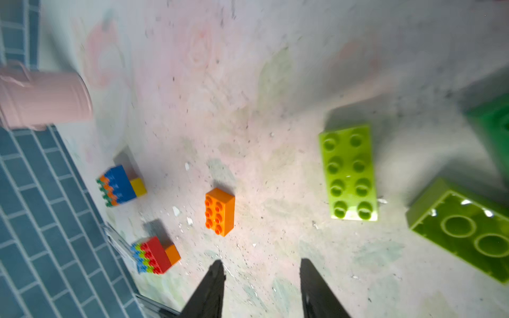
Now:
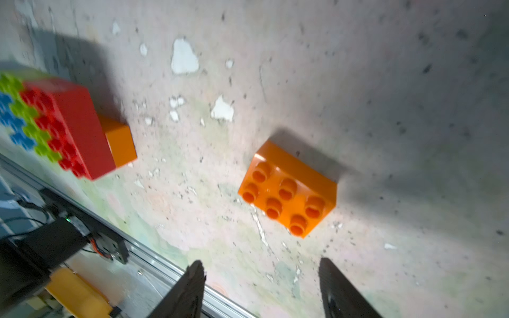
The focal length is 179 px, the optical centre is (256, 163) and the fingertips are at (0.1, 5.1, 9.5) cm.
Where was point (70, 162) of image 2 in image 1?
[156, 268]
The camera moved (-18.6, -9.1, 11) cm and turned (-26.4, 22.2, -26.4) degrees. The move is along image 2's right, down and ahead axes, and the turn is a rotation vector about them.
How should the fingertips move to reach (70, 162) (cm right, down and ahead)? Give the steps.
In image 1: (156, 268)
Lens distortion: small, but non-square pixels can throw off triangulation
Depth by eye: about 13.7 cm
Right of the camera: about -14.4 cm
Down from the camera: about -0.1 cm
From the fingertips = (right, down, depth) - fingertips = (-14.4, -0.1, 13.7) - (0.1, 5.1, 9.5) = (-14.5, -5.2, 4.2) cm
Between the fingers? no
